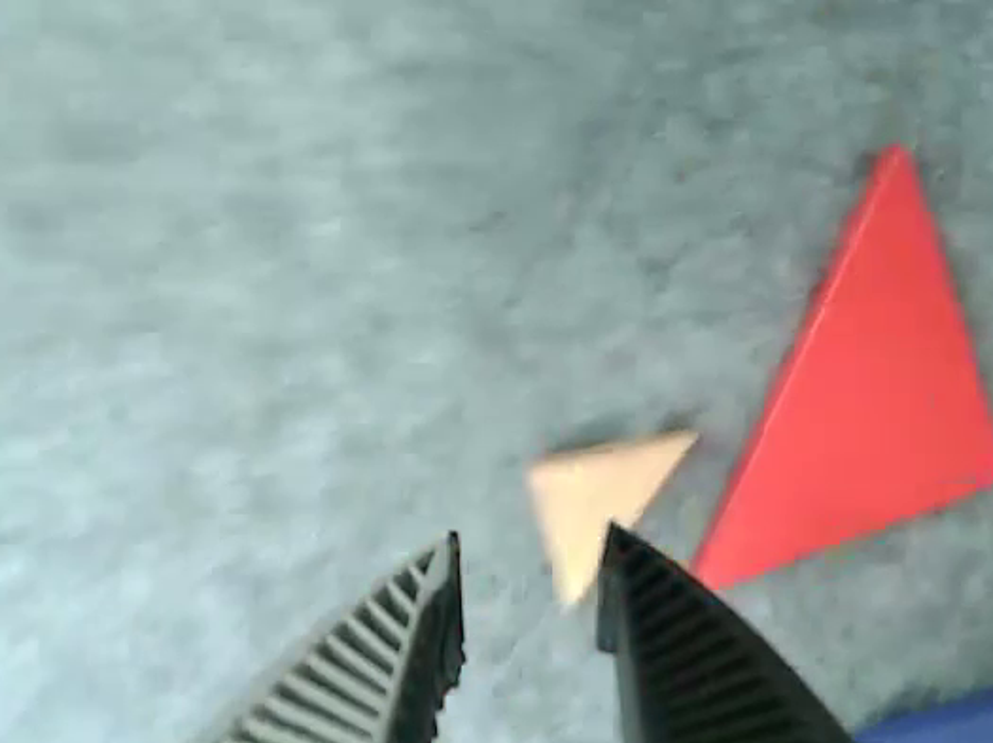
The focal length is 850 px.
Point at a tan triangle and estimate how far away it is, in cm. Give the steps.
Pixel: (600, 496)
Edge pixels: (544, 456), (636, 522)
Size in the image = √((636 − 544)² + (522 − 456)²) = 113 px
Physical size ≈ 2.3 cm
Distance from the camera = focal length × physical size ÷ size in the image = 850 × 2.3 ÷ 113 = 17.3 cm
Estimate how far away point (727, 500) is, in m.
0.175
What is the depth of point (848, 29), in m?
0.151
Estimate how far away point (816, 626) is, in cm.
18.7
